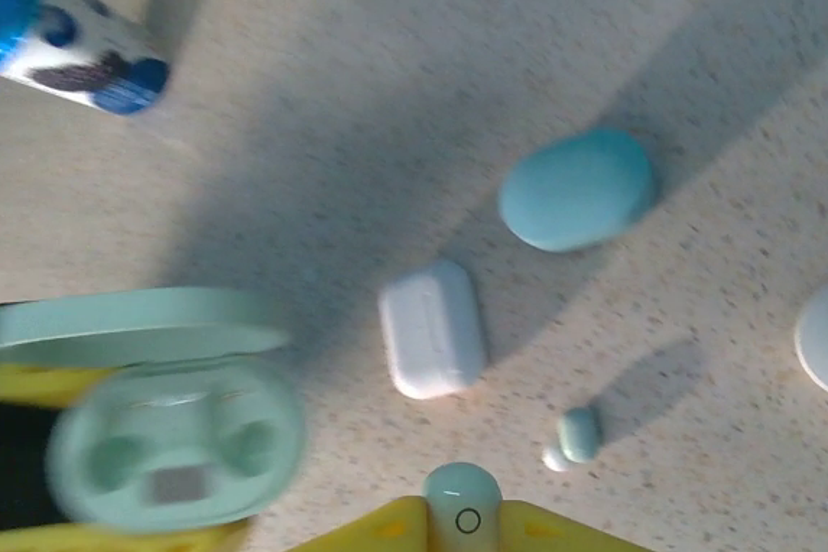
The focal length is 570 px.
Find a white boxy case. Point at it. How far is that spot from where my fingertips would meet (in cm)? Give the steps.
Where the fingertips would meet: at (465, 531), depth: about 9.3 cm
White boxy case: at (432, 331), depth: about 24.2 cm
Ahead = object depth - fingertip depth = 24.2 - 9.3 = 14.9 cm
Right of the fingertips: about -1.2 cm
Down from the fingertips: about -3.0 cm
Total distance = sqrt(ahead^2 + right^2 + down^2) = sqrt(14.9^2 + (-1.2)^2 + (-3.0)^2) = 15.2 cm
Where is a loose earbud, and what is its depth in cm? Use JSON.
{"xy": [575, 438], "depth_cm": 21.7}
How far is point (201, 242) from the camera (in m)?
0.357
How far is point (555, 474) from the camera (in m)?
0.232
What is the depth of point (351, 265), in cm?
29.6
